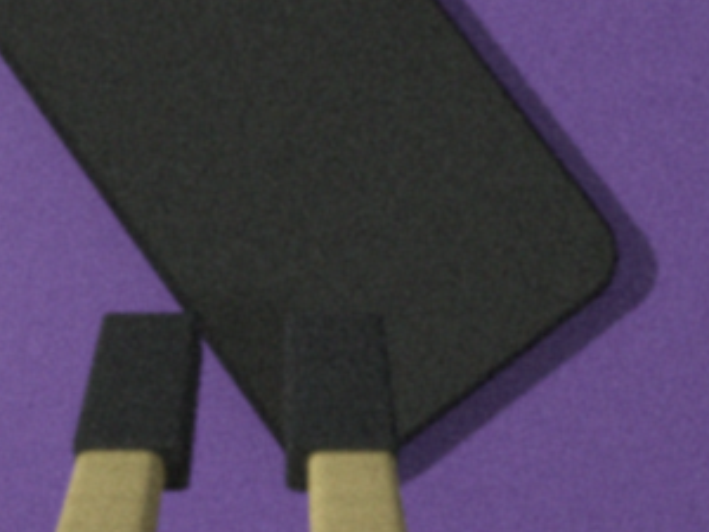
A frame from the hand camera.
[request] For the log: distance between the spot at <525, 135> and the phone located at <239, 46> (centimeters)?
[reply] Best guess: 5.4 centimeters.
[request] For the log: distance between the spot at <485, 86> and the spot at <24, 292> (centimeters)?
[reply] Best guess: 9.1 centimeters.
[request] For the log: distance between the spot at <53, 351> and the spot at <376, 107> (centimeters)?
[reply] Best guess: 7.3 centimeters.
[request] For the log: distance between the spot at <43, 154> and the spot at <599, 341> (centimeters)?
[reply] Best guess: 10.8 centimeters.
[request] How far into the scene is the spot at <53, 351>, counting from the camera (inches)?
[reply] That's 6.7 inches.
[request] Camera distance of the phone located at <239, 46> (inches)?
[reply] Roughly 6.7 inches from the viewpoint.
